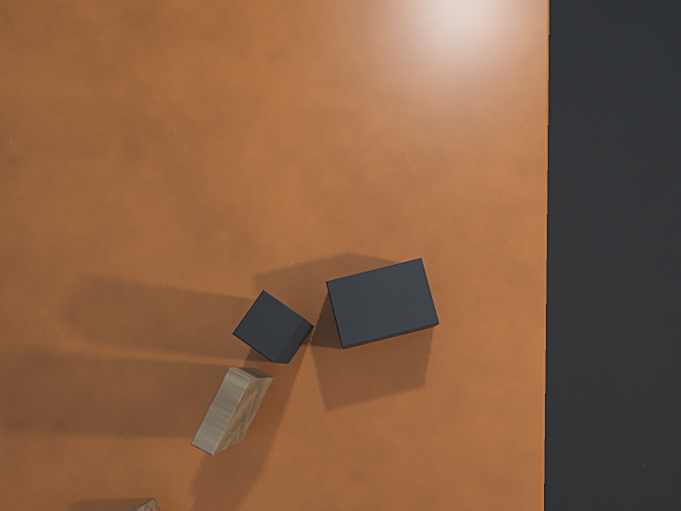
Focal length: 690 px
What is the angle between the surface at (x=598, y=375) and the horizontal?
0°
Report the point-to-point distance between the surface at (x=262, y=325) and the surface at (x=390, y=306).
8.7 centimetres
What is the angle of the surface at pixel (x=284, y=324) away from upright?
90°
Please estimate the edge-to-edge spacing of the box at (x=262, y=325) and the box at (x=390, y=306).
1.6 centimetres
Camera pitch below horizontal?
80°
